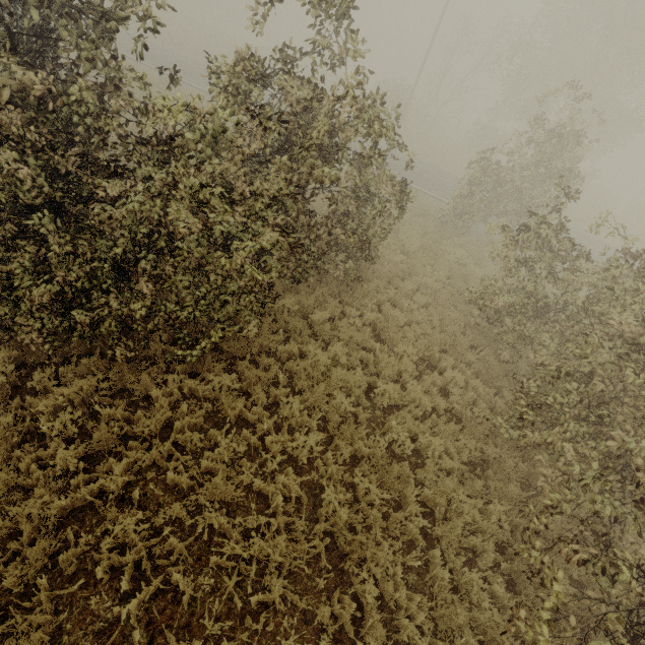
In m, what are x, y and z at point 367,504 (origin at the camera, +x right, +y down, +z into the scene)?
(0.74, 3.01, 5.37)

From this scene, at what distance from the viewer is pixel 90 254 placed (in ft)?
16.5

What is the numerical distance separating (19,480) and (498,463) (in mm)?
7888

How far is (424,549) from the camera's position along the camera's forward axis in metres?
5.31

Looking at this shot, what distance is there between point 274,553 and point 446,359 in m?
6.06

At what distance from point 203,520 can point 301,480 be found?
5.19ft

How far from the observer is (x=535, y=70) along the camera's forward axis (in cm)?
2204

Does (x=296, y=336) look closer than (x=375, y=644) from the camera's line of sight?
No

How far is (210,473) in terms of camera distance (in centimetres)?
527

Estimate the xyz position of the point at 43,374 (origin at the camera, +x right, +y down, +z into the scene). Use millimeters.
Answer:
(-4564, 848, 5319)

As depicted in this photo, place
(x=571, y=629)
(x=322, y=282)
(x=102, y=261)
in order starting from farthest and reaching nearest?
1. (x=322, y=282)
2. (x=102, y=261)
3. (x=571, y=629)

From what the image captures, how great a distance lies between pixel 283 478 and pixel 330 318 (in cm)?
455

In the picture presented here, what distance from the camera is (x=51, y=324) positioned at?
5183 mm

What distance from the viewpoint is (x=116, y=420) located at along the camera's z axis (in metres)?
5.45

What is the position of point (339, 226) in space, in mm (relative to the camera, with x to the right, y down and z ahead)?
(457, -2540, 8566)

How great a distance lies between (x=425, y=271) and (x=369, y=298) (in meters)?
3.67

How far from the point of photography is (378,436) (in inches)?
260

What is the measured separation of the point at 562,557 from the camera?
5622 millimetres

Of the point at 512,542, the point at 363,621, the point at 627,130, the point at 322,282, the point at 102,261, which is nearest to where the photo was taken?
the point at 363,621

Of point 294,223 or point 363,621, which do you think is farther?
point 294,223

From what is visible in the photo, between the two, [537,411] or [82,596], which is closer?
[82,596]

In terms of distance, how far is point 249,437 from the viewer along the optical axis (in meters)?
5.73
